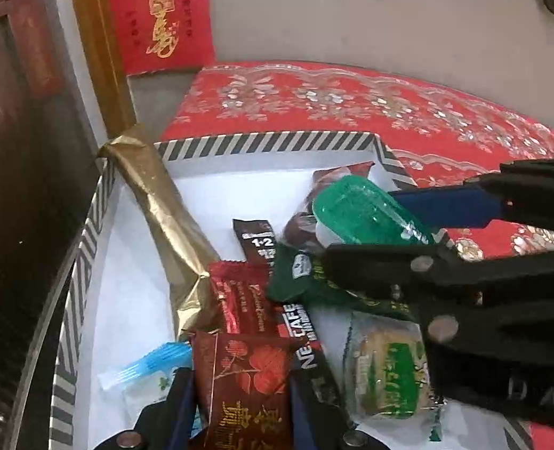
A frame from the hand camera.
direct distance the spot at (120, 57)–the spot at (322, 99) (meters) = 0.388
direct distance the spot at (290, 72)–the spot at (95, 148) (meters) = 0.376
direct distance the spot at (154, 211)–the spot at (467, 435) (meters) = 0.222
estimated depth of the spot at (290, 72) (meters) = 0.495
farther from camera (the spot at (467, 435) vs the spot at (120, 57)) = spot at (120, 57)
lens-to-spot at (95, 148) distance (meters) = 0.545
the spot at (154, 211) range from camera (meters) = 0.179
